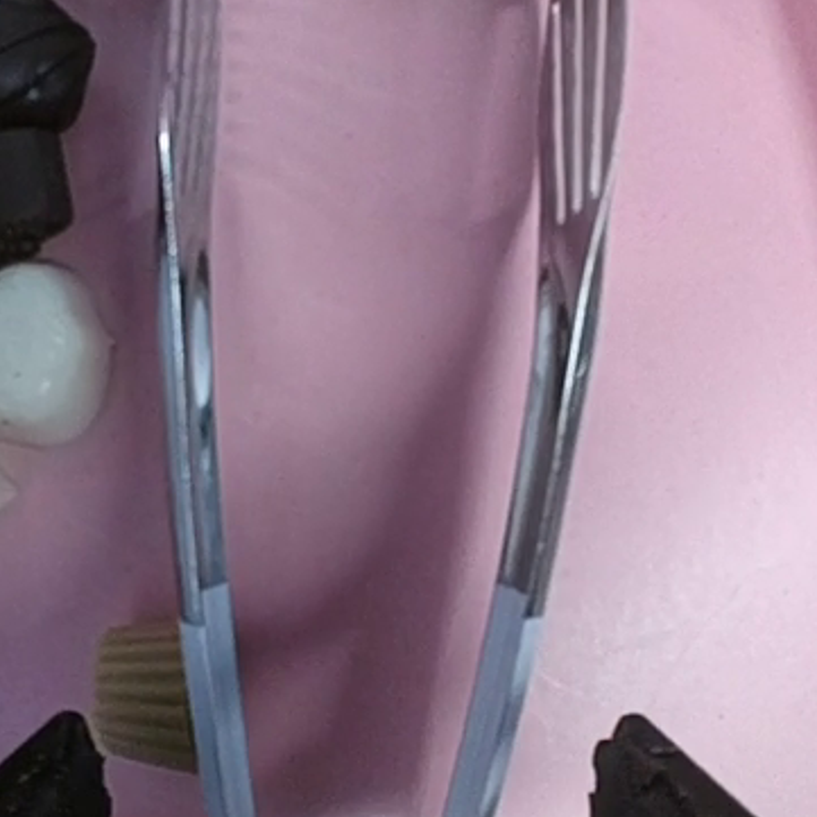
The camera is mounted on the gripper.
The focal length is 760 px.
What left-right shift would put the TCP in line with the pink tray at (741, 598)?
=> 7.3cm to the right
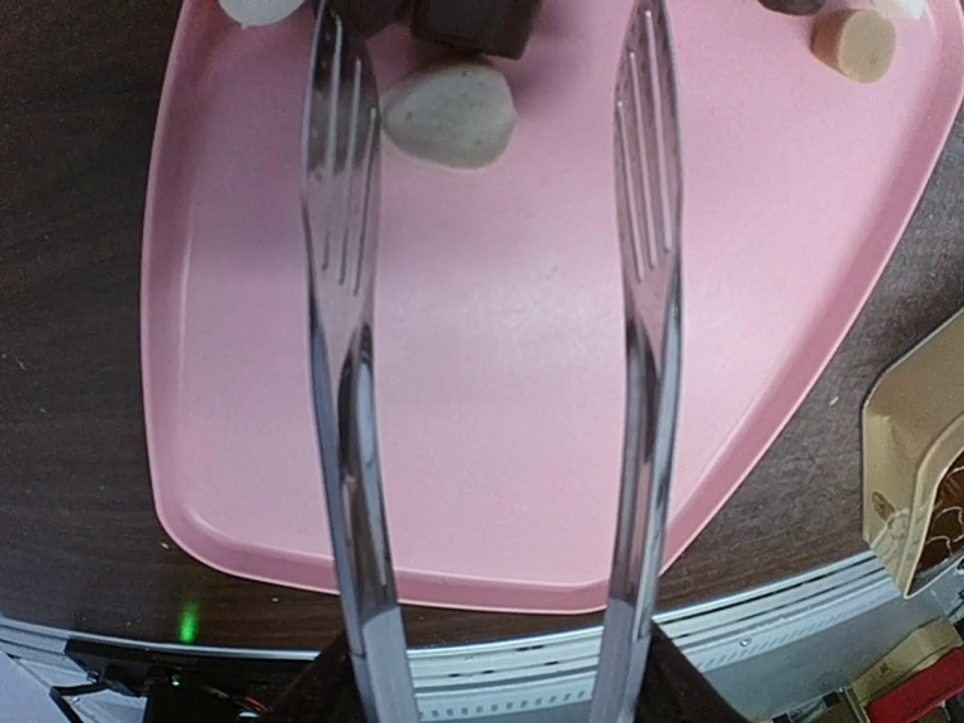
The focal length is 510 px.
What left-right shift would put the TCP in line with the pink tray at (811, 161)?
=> 9.8cm to the right
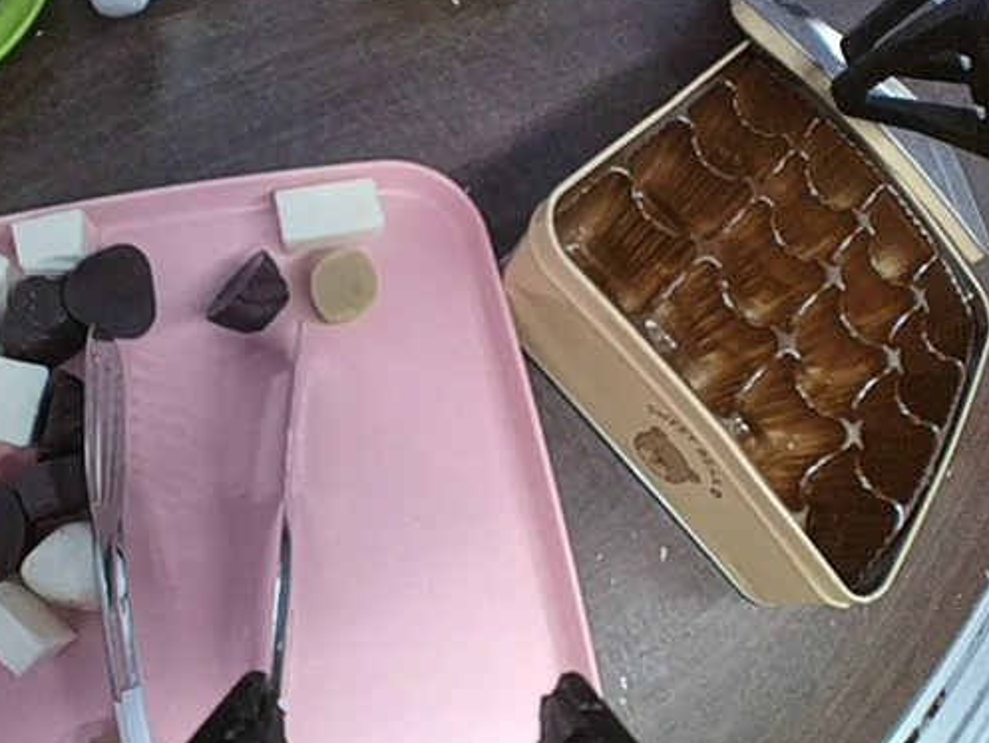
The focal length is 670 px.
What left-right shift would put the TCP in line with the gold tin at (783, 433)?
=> 14.2cm to the right
